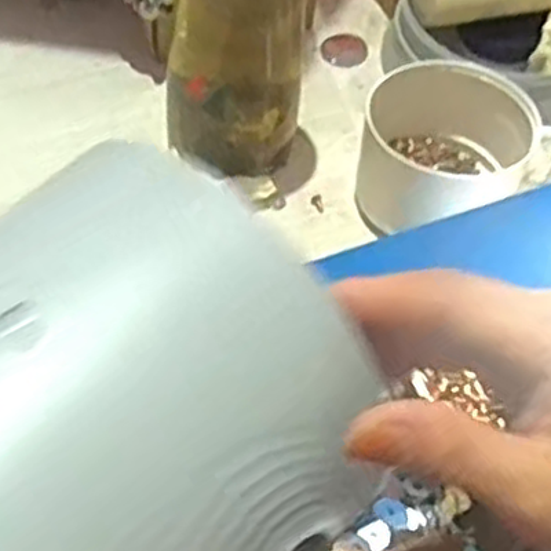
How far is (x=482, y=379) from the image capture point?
253 mm

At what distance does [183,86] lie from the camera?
1.930 ft

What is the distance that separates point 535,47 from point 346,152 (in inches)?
6.70

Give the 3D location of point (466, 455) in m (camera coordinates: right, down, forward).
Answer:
(0.051, 0.048, 0.236)

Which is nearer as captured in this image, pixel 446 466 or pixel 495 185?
pixel 446 466

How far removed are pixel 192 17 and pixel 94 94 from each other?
0.499 ft

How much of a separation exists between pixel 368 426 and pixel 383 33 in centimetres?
55.7

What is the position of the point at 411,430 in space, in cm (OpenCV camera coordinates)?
(3.6, 4.1, 23.3)

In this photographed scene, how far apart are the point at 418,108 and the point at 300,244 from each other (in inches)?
8.61

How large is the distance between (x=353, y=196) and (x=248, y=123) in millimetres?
89

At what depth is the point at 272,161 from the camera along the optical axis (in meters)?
0.628

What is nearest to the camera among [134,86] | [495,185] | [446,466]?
[446,466]

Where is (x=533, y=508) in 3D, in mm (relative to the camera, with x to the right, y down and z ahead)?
(69, 63, 239)

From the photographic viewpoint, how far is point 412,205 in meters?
0.600

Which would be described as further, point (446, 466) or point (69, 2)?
point (69, 2)

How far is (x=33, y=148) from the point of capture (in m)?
0.627

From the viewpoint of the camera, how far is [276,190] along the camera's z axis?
607mm

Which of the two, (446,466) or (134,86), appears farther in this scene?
(134,86)

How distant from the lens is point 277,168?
63.4 centimetres

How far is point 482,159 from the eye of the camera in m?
0.637

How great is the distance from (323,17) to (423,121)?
122mm

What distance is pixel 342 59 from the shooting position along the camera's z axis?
73.6 cm

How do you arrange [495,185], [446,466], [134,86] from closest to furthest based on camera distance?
[446,466] < [495,185] < [134,86]
